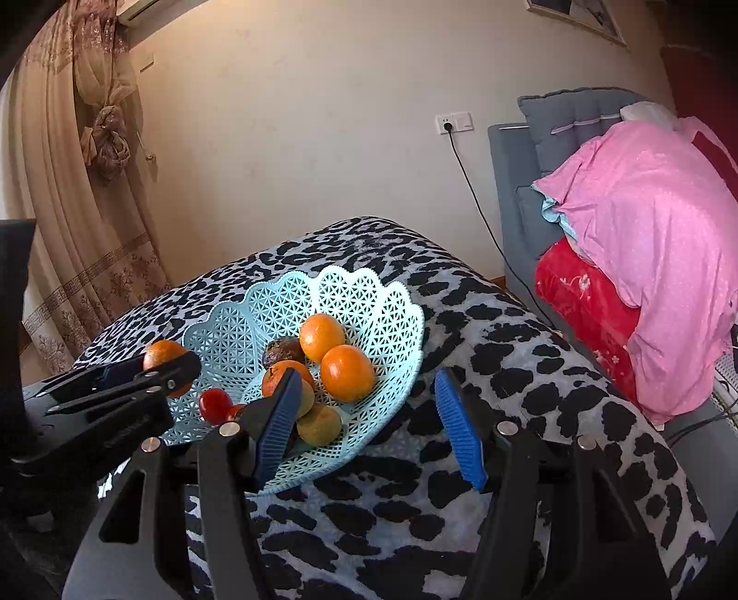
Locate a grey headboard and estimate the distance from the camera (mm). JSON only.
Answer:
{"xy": [512, 185], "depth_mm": 1080}

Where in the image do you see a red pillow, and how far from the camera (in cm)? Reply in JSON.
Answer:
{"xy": [586, 300], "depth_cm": 77.4}

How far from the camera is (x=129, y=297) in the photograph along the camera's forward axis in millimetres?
866

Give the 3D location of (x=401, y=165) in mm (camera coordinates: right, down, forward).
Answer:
(158, -596, 1130)

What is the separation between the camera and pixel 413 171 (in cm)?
114.3

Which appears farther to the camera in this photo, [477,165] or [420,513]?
[477,165]

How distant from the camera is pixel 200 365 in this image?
0.16 meters

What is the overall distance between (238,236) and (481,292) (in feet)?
3.93

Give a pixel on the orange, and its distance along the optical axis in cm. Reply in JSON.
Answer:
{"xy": [162, 353], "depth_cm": 14.8}

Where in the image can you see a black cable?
[480,203]

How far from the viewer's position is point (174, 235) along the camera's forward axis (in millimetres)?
1134

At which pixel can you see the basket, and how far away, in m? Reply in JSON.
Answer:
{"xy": [369, 286], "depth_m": 0.242}

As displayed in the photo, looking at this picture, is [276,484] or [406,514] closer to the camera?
[276,484]

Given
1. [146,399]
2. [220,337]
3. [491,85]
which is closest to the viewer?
[146,399]

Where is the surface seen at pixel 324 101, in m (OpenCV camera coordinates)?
(-0.173, -0.845, 0.965)

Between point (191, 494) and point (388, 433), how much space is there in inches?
6.13

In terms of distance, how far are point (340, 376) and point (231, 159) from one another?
1.22 meters

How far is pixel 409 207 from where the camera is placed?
121.5 cm

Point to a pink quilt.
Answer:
(655, 240)

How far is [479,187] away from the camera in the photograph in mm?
1195

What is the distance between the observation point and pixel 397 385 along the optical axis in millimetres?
168

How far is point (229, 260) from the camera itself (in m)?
1.23

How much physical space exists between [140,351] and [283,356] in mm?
291
